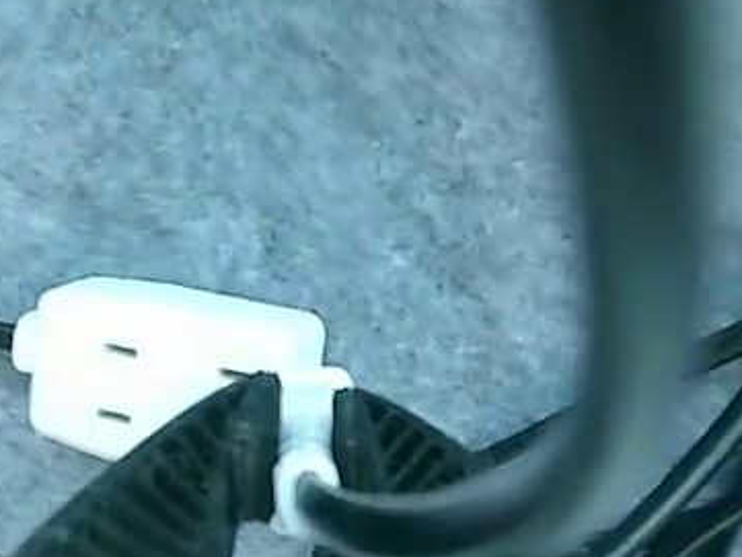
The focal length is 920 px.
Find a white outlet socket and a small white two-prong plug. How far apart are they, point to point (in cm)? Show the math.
White outlet socket: pixel (165, 352), depth ≈ 16.0 cm
Small white two-prong plug: pixel (303, 469), depth ≈ 11.8 cm
Gap across the image ≈ 2.8 cm
Depth gap = 16.0 − 11.8 = 4.2 cm
Straight-line distance = √(gap across the image² + depth gap²) = √(2.8² + 4.2²) = 5.0 cm
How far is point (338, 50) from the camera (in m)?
0.161
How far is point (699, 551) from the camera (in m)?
0.160
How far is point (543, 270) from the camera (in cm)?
15.9
